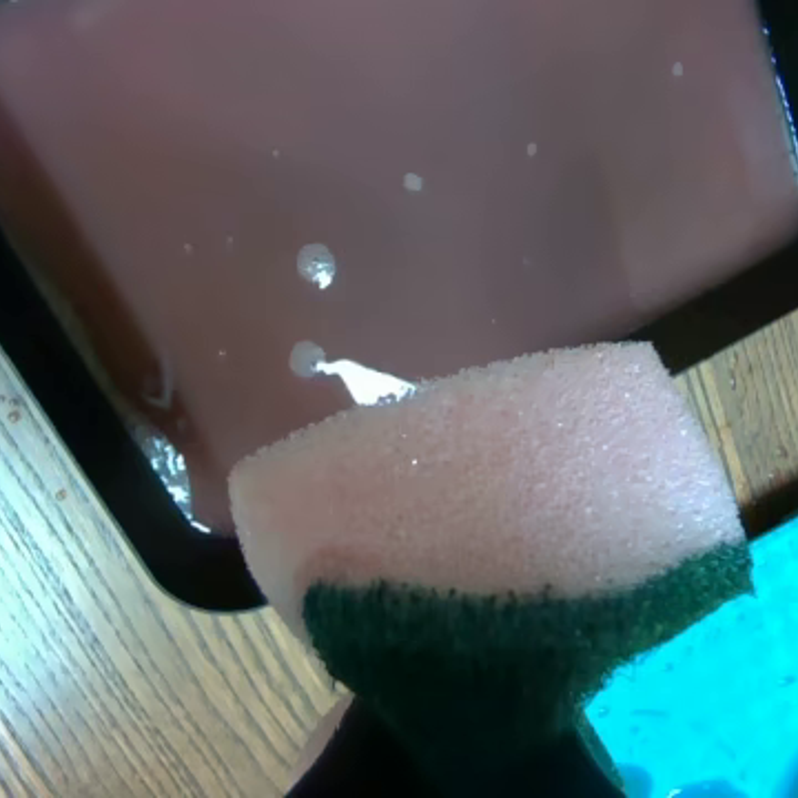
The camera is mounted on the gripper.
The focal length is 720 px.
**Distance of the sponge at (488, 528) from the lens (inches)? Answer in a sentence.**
The range from the camera to the sponge at (488, 528) is 2.8 in.

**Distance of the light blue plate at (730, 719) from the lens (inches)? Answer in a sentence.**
The range from the camera to the light blue plate at (730, 719) is 12.3 in.

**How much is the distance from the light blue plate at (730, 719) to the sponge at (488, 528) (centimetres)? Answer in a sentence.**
The 3D distance between the light blue plate at (730, 719) and the sponge at (488, 528) comes to 29.8 cm.

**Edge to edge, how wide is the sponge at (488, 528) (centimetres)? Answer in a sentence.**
To fit around the sponge at (488, 528), the fingers should spread 4.7 cm.

